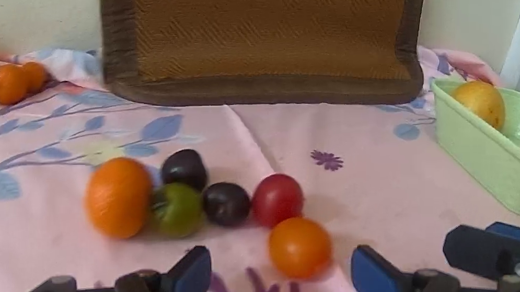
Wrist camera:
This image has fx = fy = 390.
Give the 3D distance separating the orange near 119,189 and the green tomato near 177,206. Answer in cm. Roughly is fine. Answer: 3 centimetres.
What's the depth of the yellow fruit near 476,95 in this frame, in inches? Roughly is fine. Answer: 13 inches.
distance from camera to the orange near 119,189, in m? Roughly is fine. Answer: 0.17 metres.
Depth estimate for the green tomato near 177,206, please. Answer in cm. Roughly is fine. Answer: 19 centimetres.
